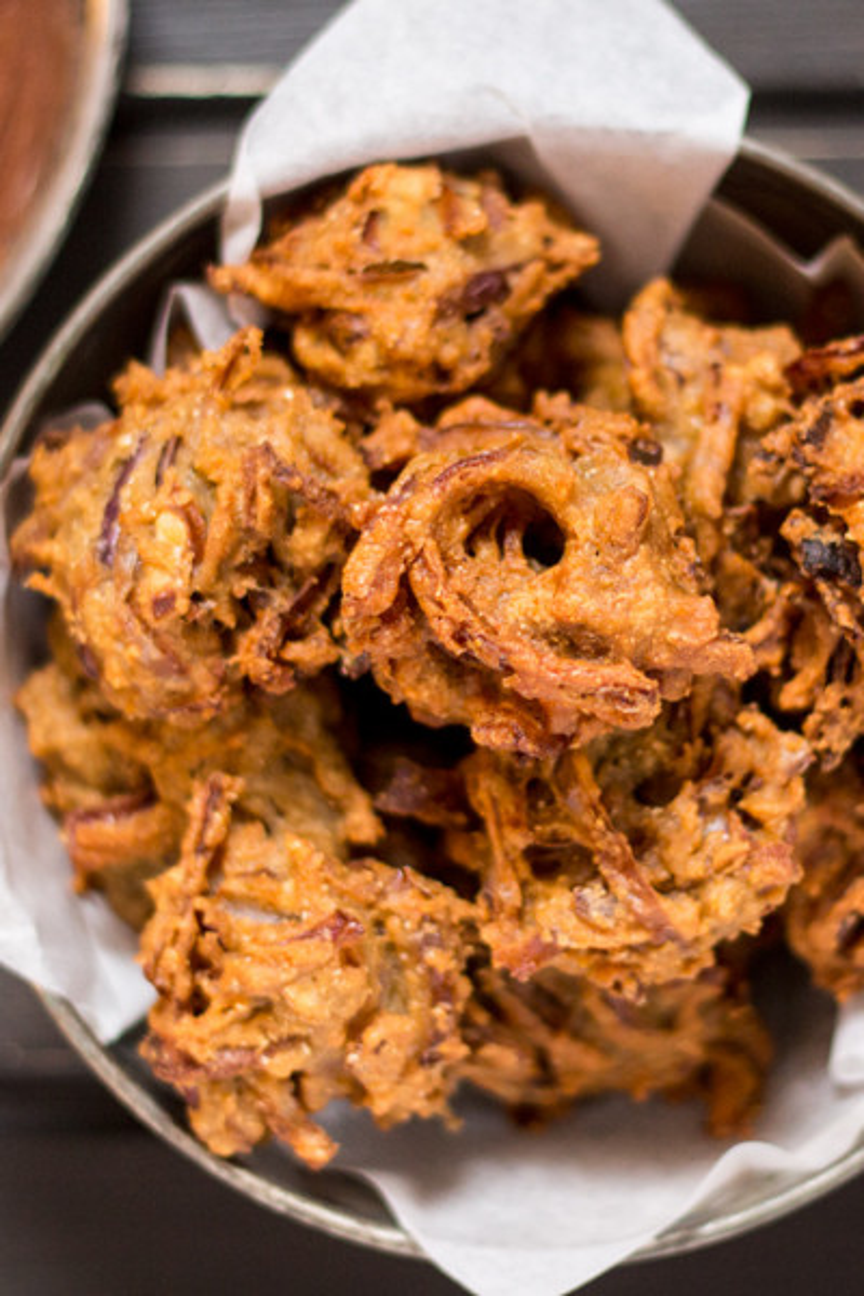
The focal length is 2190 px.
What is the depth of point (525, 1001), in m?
0.397
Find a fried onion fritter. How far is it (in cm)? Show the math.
Pixel: (532, 584)
Edges: (363, 536), (748, 649)
Size in the image = √((748 − 363)² + (649 − 536)²) = 401 px
True size ≈ 6.2 cm
Distance = focal length × true size ÷ size in the image = 2190 × 6.2 ÷ 401 = 33.9 cm
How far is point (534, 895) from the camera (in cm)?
36.6
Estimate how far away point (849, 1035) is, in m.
0.405
